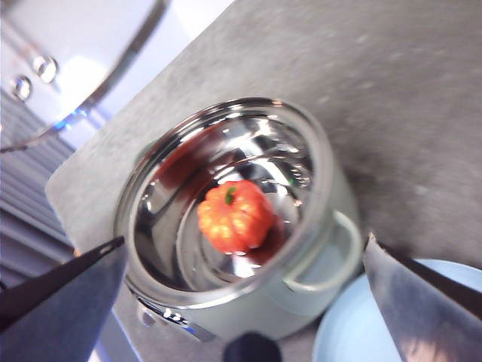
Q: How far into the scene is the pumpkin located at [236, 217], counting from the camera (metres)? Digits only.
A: 0.345
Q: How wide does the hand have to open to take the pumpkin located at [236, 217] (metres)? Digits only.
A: 0.077
